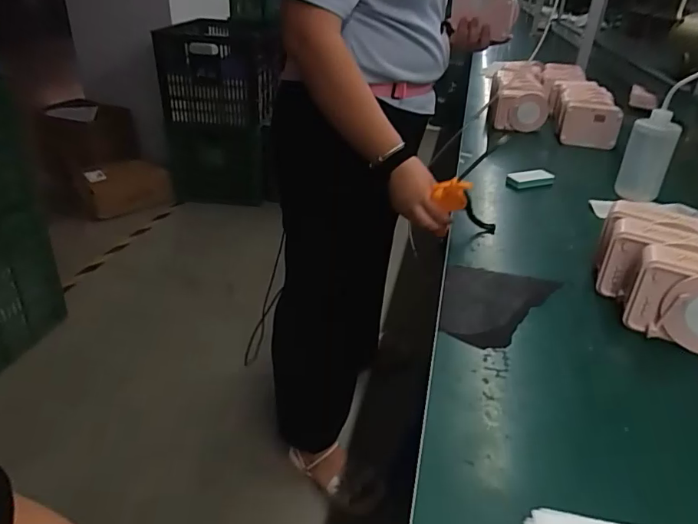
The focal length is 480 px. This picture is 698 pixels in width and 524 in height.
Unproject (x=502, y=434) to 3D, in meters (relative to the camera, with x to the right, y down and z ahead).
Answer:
(0.138, 0.152, 0.441)

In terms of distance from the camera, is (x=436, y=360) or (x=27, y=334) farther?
(x=27, y=334)

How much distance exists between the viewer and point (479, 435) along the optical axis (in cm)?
43.7

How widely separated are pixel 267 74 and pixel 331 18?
1.45 m

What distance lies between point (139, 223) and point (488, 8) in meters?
1.73

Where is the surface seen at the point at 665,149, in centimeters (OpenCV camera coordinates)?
(56.2, -20.0, 82.5)

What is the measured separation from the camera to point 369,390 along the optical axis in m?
1.46

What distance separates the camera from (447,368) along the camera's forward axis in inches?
19.76

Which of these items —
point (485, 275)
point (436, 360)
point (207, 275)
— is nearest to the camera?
point (436, 360)

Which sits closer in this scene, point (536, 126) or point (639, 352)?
point (639, 352)

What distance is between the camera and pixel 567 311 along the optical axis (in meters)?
0.59

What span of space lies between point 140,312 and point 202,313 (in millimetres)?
213

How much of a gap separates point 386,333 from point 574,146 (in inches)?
29.19

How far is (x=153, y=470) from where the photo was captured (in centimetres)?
116.0

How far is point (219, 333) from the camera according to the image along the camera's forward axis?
1.71 m

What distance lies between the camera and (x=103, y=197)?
2.12 m

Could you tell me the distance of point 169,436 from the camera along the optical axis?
124.8cm

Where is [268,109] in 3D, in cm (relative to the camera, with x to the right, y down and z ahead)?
(-35.3, -68.0, 210.0)

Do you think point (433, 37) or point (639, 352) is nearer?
point (639, 352)

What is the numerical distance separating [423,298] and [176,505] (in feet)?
2.56

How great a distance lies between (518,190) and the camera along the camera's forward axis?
35.77 inches

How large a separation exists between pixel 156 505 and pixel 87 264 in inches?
43.55

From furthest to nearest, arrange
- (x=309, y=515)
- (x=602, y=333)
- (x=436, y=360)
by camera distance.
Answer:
(x=309, y=515)
(x=602, y=333)
(x=436, y=360)
